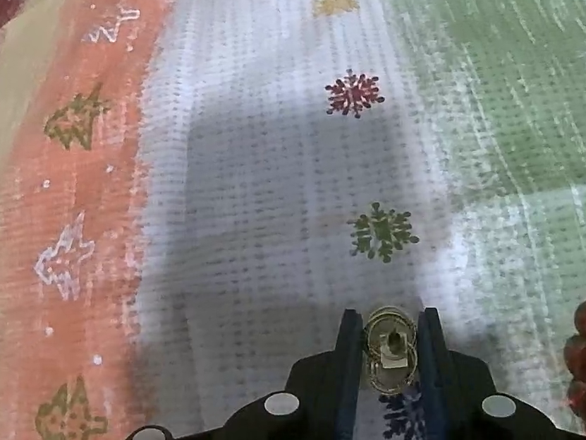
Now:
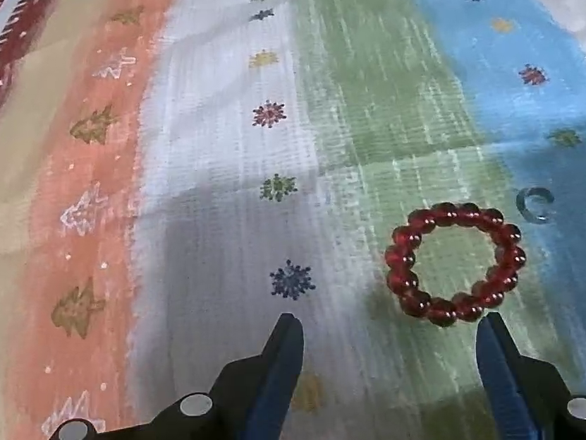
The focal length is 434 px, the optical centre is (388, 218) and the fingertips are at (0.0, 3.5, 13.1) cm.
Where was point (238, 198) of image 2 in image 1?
[310, 256]
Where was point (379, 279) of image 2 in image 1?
[558, 399]
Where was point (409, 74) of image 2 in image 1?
[564, 36]
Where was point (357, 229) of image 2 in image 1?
[521, 312]
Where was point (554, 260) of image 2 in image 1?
out of view
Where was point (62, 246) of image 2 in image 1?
[40, 313]
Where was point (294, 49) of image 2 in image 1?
out of view
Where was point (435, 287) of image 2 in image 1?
out of view
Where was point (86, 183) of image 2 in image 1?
[66, 213]
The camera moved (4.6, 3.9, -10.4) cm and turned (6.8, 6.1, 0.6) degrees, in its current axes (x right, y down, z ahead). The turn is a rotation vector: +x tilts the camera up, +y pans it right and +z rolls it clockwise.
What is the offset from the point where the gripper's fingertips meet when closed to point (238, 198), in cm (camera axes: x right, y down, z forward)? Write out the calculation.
Same point in image 1: (310, 256)
Lens distortion: small
Without the rotation = (310, 256) rotated by (-6.8, -6.1, -0.6) degrees = (260, 312)
Parallax in y = 312 − 198 = 114 px
Pixels from centre = 312 − 218 = 94 px
Depth = (focal length × move down − pixels from centre × move ahead) / parallax = (434 × 3.9 − 94 × (-10.4)) / 114 = (1692.6 − (-977.6)) / 114 = 2670.2 / 114 = 23.4 cm
Right of the camera ≈ -8.4 cm
Down from the camera ≈ -1.1 cm
From the fingertips = (right, down, depth) − fingertips = (-8.4, -1.1, 23.4) − (0.0, 3.5, 13.1) = (-8.4, -4.6, 10.3) cm
Between the fingers? no
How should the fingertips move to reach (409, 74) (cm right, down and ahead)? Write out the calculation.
Same point in image 1: (564, 36)
Lens distortion: too large to triangulate
Estimated depth ≈ 29.4 cm
Right of the camera ≈ 1.5 cm
Down from the camera ≈ -10.1 cm
From the fingertips = (right, down, depth) − fingertips = (1.5, -10.1, 29.4) − (0.0, 3.5, 13.1) = (1.5, -13.6, 16.3) cm
Between the fingers? no
